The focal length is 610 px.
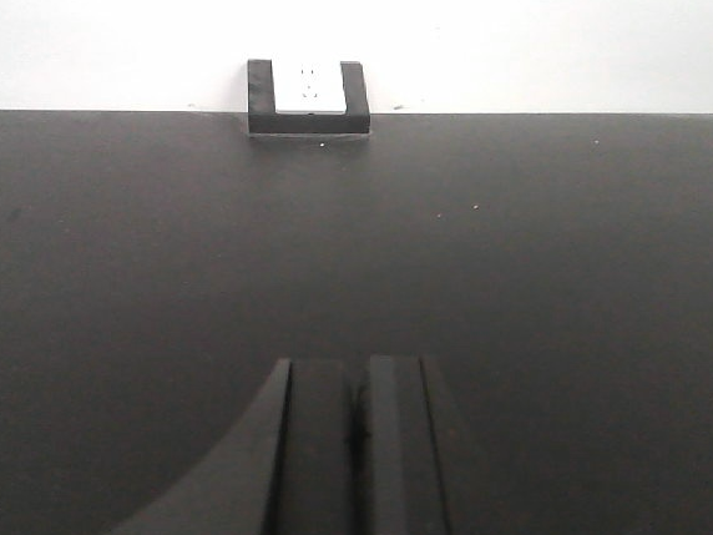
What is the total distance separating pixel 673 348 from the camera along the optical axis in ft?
1.333

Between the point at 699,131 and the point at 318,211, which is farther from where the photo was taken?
the point at 699,131

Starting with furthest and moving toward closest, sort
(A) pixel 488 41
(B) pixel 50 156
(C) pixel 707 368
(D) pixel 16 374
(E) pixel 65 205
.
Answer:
(A) pixel 488 41
(B) pixel 50 156
(E) pixel 65 205
(C) pixel 707 368
(D) pixel 16 374

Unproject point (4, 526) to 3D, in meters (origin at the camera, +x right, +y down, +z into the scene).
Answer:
(-0.150, 0.111, 0.267)

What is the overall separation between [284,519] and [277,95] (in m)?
0.698

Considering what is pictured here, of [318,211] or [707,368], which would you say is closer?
[707,368]

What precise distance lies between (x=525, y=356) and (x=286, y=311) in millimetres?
159

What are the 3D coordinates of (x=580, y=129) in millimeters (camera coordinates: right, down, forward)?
(300, -186, 822)

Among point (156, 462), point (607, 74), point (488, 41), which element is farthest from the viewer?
point (607, 74)

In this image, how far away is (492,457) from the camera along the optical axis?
0.315 m

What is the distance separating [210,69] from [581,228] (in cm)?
48.7

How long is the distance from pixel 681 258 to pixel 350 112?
39.8cm

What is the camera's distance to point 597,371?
38.1 cm

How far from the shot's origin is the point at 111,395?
33.8 centimetres

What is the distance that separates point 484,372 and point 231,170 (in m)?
0.368

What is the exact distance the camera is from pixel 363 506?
0.083m

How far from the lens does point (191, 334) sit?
0.390m

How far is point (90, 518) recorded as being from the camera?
0.272m

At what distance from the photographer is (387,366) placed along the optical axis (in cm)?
11.1

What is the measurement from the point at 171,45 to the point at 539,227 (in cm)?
48.9

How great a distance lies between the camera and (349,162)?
2.190ft

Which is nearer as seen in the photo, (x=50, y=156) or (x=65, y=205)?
(x=65, y=205)

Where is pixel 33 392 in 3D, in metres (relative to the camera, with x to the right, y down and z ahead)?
(-0.176, 0.068, 0.338)
